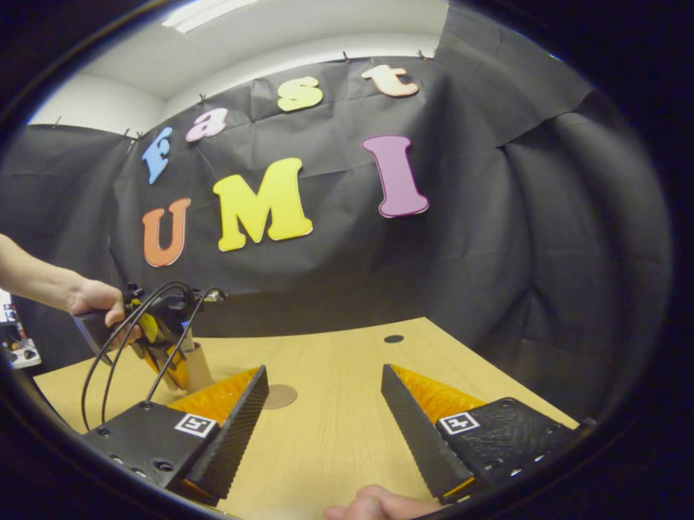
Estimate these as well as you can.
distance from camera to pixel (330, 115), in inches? 28.5 in.
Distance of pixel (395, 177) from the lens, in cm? 63.9 cm.
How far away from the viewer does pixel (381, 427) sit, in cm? 22.7 cm.
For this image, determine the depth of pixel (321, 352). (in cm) 52.7 cm.
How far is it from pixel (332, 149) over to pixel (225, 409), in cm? 80.7 cm.
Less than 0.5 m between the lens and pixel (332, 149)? Nope.
